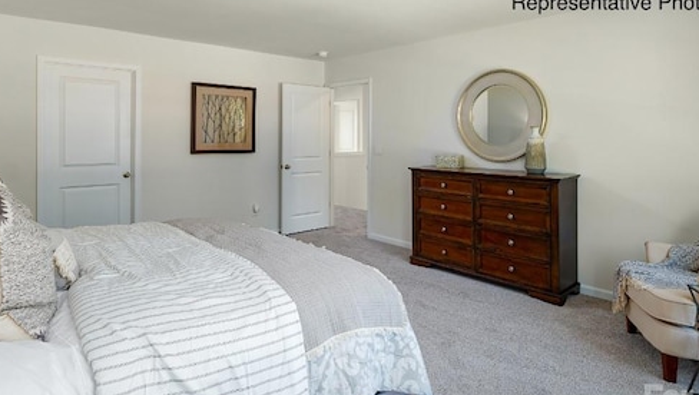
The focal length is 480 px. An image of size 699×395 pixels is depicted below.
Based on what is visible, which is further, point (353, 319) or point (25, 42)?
point (25, 42)

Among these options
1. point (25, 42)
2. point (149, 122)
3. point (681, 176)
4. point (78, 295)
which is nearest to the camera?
point (78, 295)

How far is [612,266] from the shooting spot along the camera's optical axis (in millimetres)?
3802

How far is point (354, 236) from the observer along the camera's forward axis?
5.98m

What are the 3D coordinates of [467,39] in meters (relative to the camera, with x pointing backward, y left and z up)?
(-4.61, -1.12, 1.50)

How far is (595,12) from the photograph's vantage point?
3748 mm

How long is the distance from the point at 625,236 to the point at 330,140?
380 cm

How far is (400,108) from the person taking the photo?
5345 millimetres

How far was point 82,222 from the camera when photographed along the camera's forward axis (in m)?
4.53

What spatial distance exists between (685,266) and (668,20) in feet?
5.73

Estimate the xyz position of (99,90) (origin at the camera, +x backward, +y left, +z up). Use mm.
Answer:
(-4522, 2402, 1022)

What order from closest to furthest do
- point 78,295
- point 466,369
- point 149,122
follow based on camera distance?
point 78,295
point 466,369
point 149,122

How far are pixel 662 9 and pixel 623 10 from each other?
0.24 metres

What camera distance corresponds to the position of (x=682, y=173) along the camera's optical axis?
11.2 feet

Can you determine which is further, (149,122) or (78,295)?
(149,122)

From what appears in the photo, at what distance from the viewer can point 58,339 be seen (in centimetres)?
129

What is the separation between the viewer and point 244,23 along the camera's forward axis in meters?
4.26

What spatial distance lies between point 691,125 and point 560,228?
3.56 ft

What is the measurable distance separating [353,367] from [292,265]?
0.47m

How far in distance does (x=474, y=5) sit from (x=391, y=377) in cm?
299

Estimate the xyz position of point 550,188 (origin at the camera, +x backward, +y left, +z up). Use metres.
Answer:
(-3.61, -1.50, 0.07)

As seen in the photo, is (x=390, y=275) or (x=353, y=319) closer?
(x=353, y=319)

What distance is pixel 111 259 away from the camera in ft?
6.49
